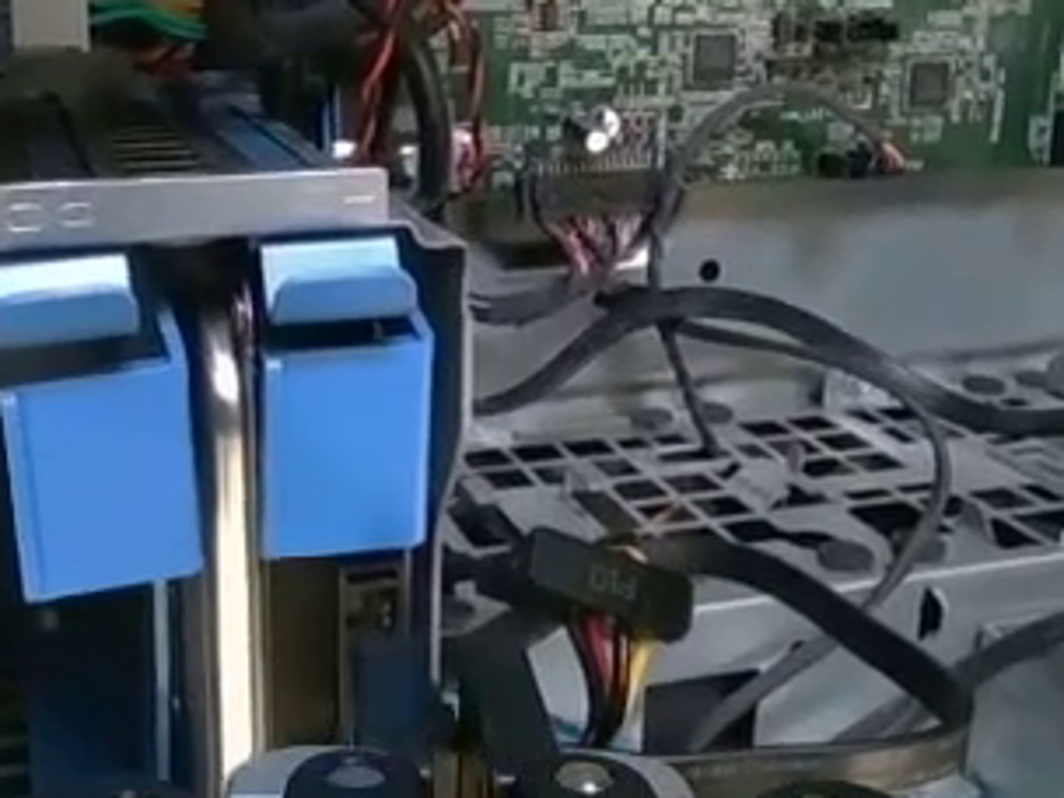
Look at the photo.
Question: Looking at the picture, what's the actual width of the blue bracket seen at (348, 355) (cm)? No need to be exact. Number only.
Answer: 2

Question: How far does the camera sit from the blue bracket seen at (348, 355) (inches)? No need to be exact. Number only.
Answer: 6

